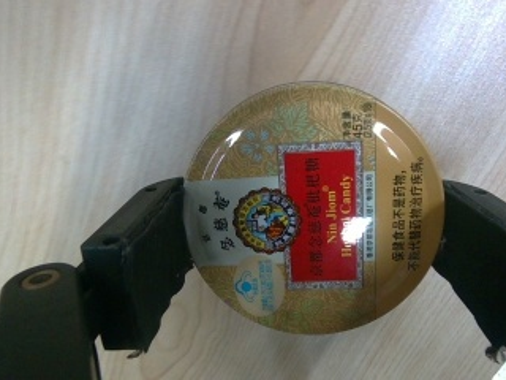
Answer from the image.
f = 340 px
Measured across, the round candy tin comes to 65 millimeters.
